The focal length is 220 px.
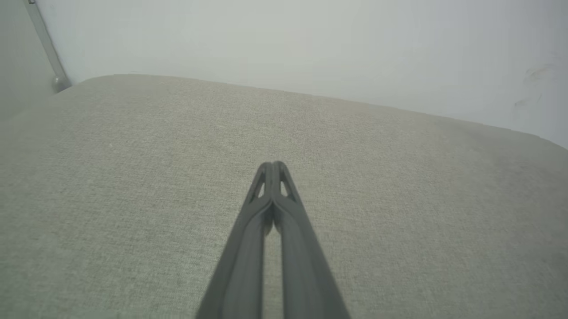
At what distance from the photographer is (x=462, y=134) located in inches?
15.32

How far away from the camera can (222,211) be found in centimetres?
19.5

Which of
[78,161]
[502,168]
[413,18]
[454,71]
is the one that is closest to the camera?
[78,161]

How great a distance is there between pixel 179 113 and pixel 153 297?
238mm

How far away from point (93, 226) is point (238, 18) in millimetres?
536

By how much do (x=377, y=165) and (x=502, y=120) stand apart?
727 millimetres

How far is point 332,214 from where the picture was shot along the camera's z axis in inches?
8.23

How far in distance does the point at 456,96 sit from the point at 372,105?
393 millimetres

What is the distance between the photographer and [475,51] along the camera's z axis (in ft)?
1.828

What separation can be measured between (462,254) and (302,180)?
165 millimetres

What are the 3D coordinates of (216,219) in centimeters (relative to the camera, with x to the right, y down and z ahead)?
(-5.7, 5.9, 18.8)

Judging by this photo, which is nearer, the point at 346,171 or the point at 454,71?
the point at 346,171

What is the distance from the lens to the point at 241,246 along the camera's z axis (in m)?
0.064

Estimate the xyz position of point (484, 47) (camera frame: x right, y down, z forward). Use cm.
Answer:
(53.1, -27.6, 54.9)

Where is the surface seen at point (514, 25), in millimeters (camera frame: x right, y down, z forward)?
(588, -322, 513)

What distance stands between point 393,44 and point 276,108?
40.8 cm

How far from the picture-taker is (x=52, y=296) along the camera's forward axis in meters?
0.132

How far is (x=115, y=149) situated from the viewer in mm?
238

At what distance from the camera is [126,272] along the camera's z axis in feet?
0.492

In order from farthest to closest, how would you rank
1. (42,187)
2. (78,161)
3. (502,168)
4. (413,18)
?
(413,18) → (502,168) → (78,161) → (42,187)

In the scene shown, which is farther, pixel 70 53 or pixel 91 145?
pixel 70 53

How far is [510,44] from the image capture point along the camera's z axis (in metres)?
0.541

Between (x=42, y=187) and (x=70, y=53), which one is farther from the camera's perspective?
(x=70, y=53)
